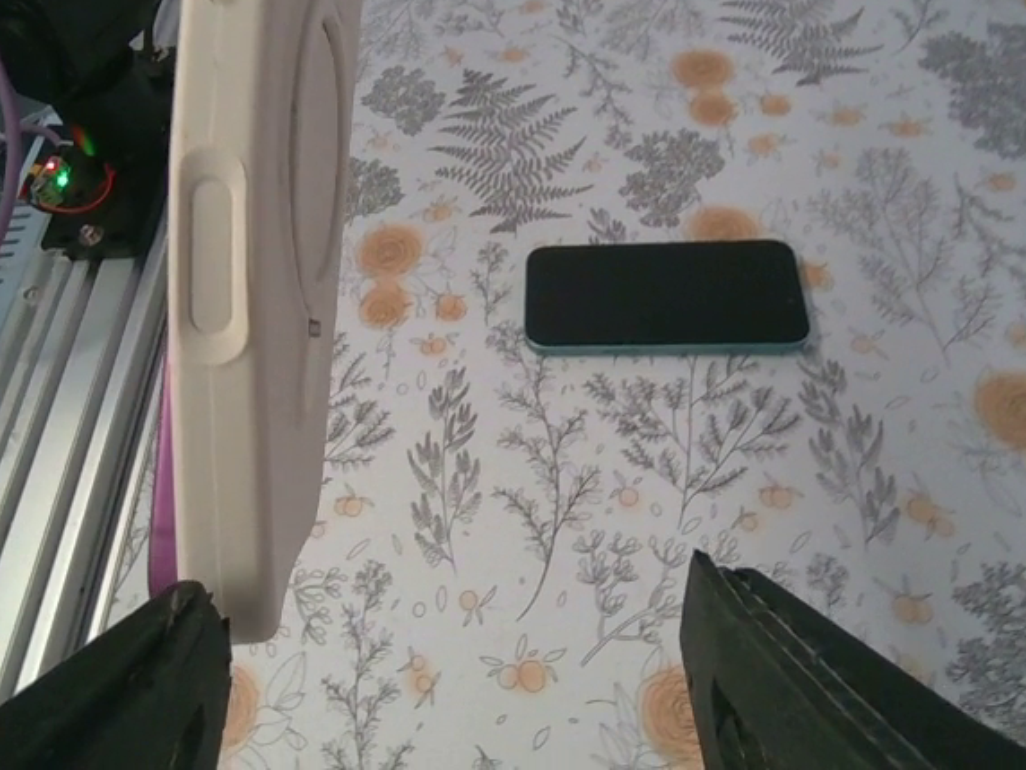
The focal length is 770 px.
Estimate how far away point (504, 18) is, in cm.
57.7
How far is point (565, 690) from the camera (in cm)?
32.4
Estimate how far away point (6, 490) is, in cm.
40.5
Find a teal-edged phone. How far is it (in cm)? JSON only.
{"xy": [626, 298], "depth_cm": 41.9}
